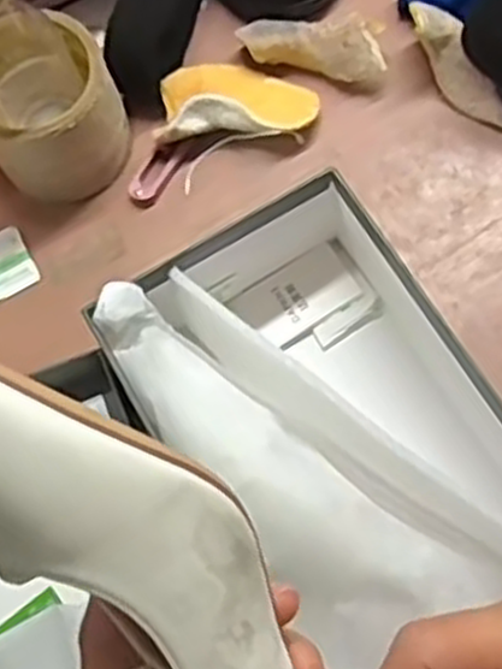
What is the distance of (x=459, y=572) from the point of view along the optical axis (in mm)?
456

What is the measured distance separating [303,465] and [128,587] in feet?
0.81

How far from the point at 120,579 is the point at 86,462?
0.03m

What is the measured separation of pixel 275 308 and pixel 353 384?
0.07m

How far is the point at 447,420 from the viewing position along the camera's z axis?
54.5 centimetres

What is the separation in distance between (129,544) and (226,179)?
40.7 centimetres

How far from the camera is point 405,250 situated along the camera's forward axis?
1.919 feet

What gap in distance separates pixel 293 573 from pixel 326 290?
18.7 centimetres

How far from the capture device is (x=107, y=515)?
0.23 meters

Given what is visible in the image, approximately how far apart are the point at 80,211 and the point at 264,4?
0.613 ft

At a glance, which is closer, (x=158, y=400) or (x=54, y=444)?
(x=54, y=444)

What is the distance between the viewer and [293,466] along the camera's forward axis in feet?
1.53

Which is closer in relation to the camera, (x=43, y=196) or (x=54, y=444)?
(x=54, y=444)

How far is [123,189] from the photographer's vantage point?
0.61 m

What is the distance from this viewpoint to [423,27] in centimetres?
58.3

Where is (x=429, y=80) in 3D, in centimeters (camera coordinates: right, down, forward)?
(11.9, -17.0, 61.3)

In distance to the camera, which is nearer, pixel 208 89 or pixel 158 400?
pixel 158 400

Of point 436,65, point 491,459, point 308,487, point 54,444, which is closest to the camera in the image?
point 54,444

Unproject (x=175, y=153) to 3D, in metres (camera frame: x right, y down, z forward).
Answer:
(-0.048, -0.118, 0.617)

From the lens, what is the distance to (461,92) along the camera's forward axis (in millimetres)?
602

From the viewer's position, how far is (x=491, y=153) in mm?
599

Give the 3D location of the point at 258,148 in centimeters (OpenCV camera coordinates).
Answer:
(0.5, -12.2, 61.3)

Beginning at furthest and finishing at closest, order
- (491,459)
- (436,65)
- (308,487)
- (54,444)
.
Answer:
(436,65) > (491,459) > (308,487) > (54,444)
